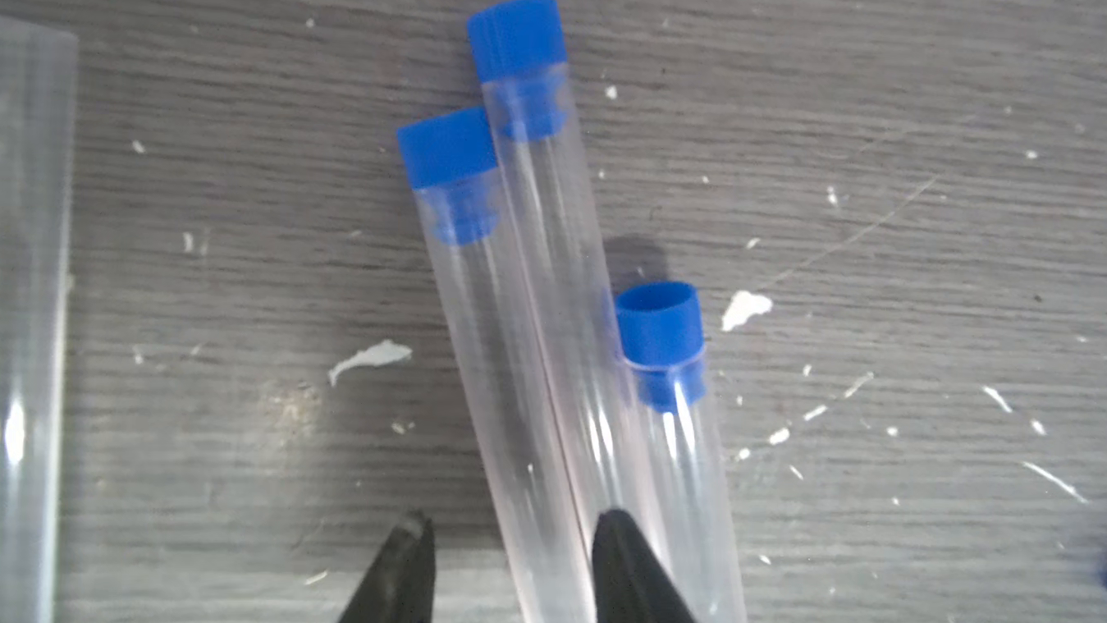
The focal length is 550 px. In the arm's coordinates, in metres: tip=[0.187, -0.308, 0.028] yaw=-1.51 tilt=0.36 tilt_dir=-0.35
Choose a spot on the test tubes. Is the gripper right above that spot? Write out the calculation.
Test tubes: at (512, 442)
Spot straight below the gripper: (484, 490)
Error right in the picture ≈ 0.005 m
Error up in the picture ≈ 0.011 m
Picture right, in the arm's axes = (cos(yaw), sin(yaw)) = (cos(-1.51), sin(-1.51)) = (0.061, -0.998)
Picture up, in the arm's axes = (-sin(yaw), cos(yaw)) = (0.998, 0.061)
Move = error right × picture right + error up × picture up = 0.005 × (0.061, -0.998) + 0.011 × (0.998, 0.061) = (0.011, -0.004) m
Goal = tip + move = (0.187, -0.308) + (0.011, -0.004) = (0.198, -0.312) m
Distance to move = √(0.011² + (-0.004)²) = 0.012 m
Lined up (within 0.02 m)? 0.012 < 0.02, so yes
